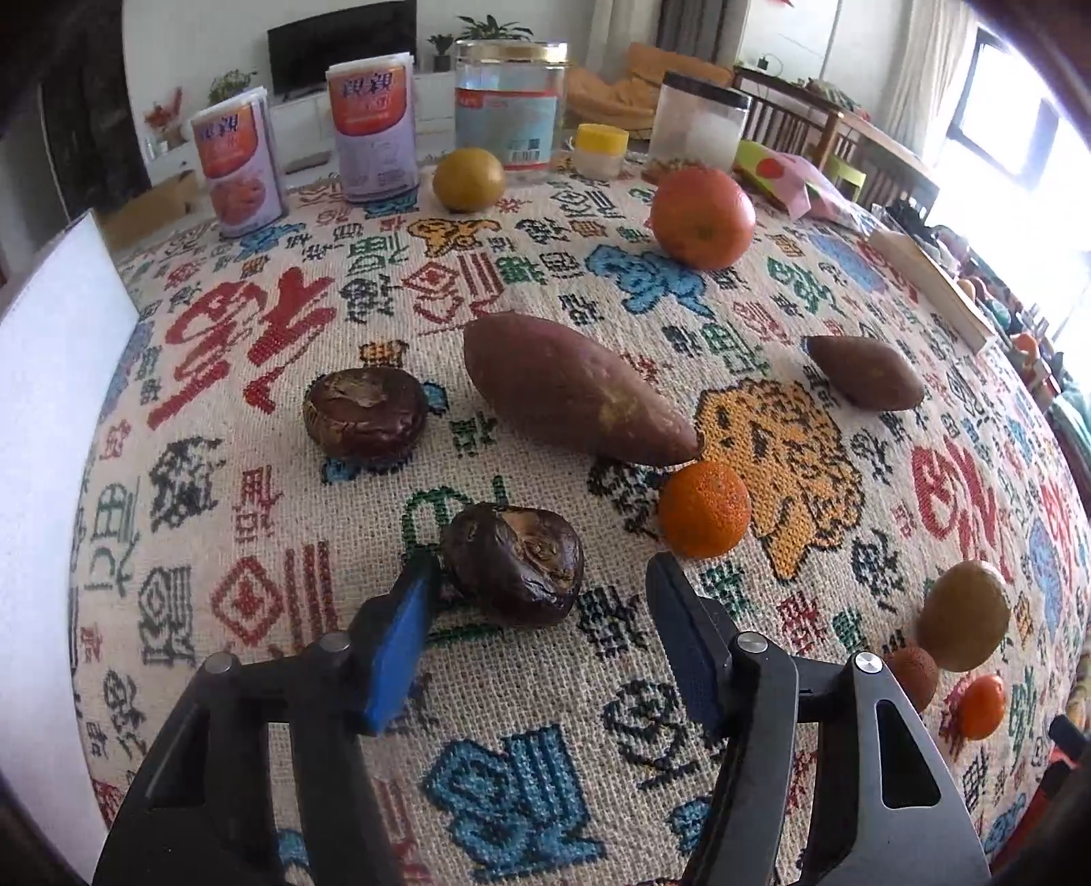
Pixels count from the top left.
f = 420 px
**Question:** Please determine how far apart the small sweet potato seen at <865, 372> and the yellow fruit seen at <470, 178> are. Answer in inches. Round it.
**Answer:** They're about 11 in apart.

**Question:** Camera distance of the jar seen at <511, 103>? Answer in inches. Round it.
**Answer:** Close to 9 in.

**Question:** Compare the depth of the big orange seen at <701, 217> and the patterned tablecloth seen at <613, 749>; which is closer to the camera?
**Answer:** That would be the patterned tablecloth.

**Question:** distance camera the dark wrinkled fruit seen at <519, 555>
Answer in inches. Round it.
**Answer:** About 4 in.

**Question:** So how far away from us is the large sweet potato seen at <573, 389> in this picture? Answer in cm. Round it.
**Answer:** 13 cm.

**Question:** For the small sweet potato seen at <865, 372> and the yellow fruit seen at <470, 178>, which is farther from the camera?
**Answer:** The yellow fruit is further.

